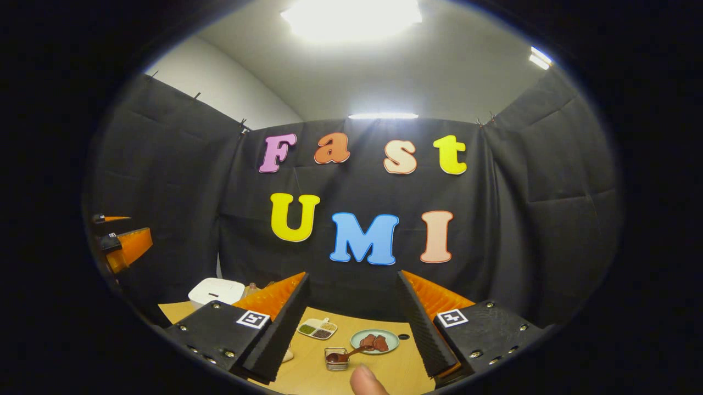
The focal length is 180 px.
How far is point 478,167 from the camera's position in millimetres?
843

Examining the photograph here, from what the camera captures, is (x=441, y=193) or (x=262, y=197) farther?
(x=262, y=197)

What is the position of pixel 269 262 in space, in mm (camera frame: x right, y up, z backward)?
(-534, -447, -974)

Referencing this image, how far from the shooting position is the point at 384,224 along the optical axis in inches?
35.13

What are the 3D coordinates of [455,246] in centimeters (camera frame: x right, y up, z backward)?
(52.8, -26.9, -77.6)

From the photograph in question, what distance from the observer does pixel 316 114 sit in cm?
270.3

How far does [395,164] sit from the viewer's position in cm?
94.9

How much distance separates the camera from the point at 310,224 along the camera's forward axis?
96.1 cm

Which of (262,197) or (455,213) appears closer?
(455,213)

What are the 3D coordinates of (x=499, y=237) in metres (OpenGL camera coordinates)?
(0.755, -0.213, -0.656)

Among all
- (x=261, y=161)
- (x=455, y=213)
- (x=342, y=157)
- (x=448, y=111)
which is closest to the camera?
(x=455, y=213)

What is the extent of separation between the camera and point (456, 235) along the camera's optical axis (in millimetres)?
789

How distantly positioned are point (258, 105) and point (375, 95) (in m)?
1.649

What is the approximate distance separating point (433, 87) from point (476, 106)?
73.1 cm

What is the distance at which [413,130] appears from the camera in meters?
0.982

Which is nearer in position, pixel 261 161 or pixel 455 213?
pixel 455 213

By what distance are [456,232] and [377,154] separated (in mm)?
658

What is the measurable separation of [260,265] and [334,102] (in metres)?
2.619

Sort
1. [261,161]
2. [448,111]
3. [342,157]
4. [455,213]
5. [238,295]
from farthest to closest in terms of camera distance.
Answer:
[448,111], [261,161], [342,157], [455,213], [238,295]

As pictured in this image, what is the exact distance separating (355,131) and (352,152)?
0.177m

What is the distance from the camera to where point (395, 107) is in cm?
225.5

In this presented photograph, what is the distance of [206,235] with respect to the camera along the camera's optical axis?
0.960 metres

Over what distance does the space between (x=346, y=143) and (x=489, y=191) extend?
0.911m
